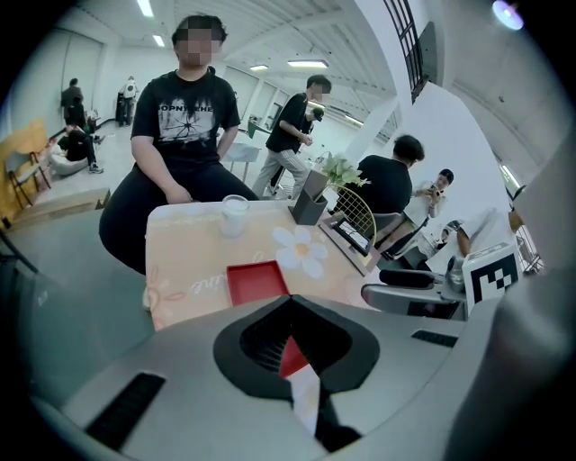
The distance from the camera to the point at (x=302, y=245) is 37 centimeters.
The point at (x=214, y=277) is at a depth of 21 centimeters.
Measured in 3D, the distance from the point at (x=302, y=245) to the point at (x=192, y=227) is 28 centimeters.
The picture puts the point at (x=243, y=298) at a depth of 21 centimeters.
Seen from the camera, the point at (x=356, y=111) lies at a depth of 336 centimeters.
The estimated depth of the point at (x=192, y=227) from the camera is 25 centimeters.
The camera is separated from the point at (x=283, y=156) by 123 centimeters.
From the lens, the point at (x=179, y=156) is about 43 centimeters away.
